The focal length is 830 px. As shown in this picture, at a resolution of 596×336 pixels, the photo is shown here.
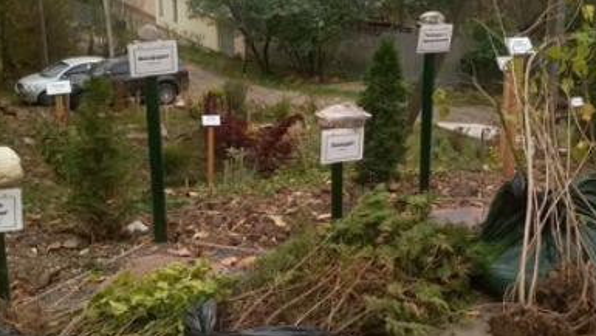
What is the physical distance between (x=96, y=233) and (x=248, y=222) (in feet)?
3.14

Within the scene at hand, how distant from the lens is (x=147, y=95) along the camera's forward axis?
478 cm

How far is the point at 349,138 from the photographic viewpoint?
4.53 m

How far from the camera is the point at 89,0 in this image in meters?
26.8

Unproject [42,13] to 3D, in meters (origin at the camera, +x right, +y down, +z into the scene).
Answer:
(-5.54, -3.36, 18.83)

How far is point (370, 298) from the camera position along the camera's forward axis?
145 inches

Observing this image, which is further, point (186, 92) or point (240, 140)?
point (186, 92)

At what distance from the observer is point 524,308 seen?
11.9 ft

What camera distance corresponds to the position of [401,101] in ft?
21.3

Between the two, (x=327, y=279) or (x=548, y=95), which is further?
(x=548, y=95)

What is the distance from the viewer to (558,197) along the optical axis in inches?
157

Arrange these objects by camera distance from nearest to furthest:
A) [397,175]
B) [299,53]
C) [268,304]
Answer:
[268,304], [397,175], [299,53]

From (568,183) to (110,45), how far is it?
711 inches

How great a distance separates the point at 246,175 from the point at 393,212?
3.69 m

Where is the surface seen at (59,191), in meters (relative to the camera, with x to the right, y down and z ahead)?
(-2.09, 0.21, 7.52)

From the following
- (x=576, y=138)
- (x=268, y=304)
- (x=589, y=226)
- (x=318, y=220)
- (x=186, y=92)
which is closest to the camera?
(x=268, y=304)

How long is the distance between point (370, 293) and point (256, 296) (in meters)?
0.55

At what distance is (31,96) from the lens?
17.6m

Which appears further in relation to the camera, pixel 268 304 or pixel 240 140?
pixel 240 140

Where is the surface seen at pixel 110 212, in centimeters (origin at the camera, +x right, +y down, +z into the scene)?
(-110, 27, 502)

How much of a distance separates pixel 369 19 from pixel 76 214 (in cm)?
2076

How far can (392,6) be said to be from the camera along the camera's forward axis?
2412 centimetres

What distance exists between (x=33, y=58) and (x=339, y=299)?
1760 centimetres
